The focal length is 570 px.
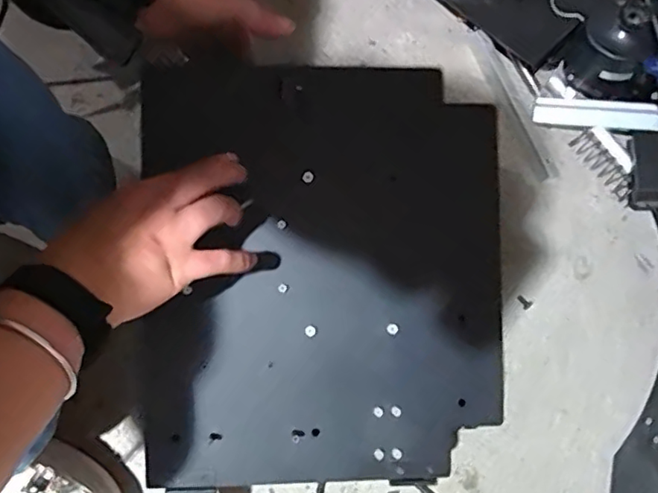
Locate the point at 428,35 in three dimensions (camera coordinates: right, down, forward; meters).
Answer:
(0.111, -0.239, 0.660)

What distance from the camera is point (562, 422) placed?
1.860 ft

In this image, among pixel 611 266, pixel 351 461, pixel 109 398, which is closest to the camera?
pixel 351 461

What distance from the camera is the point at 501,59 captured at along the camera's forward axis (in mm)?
646

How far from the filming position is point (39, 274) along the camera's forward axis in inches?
12.66

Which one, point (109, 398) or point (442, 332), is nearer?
point (442, 332)

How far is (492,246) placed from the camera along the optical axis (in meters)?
0.463

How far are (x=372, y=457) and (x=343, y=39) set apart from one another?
0.456 m

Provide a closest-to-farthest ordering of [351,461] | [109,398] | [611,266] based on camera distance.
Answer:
[351,461]
[109,398]
[611,266]

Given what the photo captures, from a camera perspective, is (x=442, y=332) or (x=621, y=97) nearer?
(x=442, y=332)

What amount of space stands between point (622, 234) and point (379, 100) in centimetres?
32.7

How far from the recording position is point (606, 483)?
55.3cm

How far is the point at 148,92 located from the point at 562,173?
1.436 feet

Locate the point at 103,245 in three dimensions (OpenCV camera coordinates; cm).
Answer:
(-13.9, -0.1, 34.3)

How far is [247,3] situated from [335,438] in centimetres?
35.2

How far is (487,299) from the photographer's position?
0.462 m

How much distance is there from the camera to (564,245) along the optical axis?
0.607 meters

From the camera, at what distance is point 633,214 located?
2.054 ft

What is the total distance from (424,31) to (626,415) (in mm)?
458

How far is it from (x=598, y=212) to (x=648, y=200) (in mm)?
47

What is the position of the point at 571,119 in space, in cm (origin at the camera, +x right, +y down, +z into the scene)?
(26.2, -13.8, 63.9)

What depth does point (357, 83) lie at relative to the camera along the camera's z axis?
468 mm

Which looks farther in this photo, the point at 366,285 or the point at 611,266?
the point at 611,266
